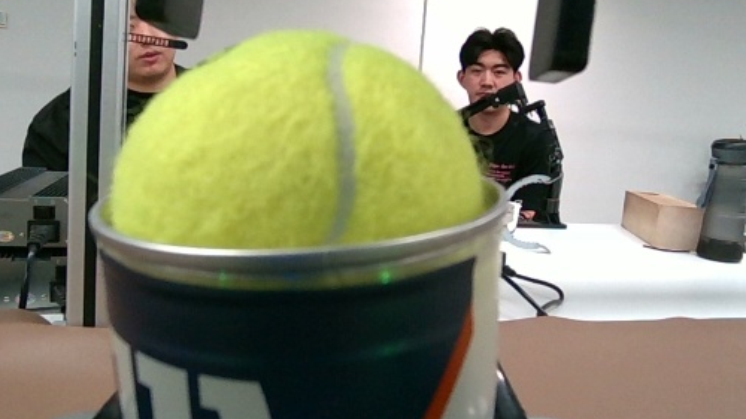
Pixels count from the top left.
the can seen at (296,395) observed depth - 0.080 metres
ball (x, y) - (299,146)
